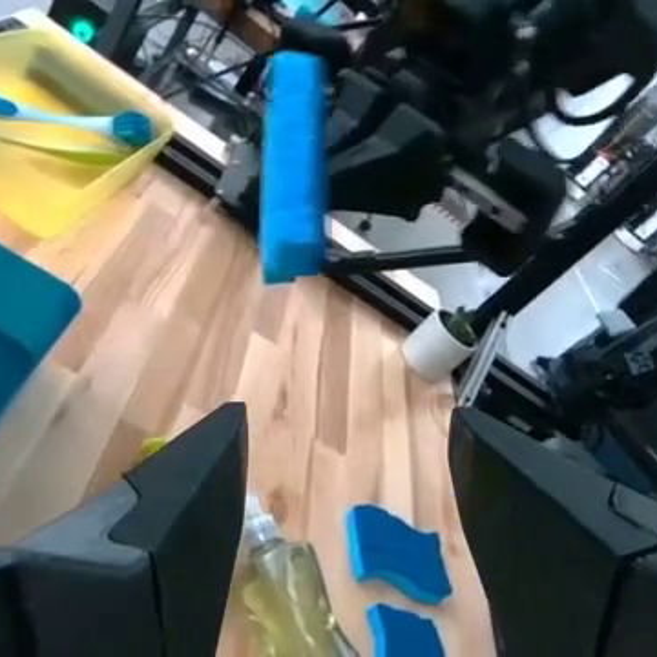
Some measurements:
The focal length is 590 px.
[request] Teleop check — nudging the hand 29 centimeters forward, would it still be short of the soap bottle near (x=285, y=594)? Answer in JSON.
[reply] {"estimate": false}
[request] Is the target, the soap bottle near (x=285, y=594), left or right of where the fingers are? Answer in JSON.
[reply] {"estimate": "left"}
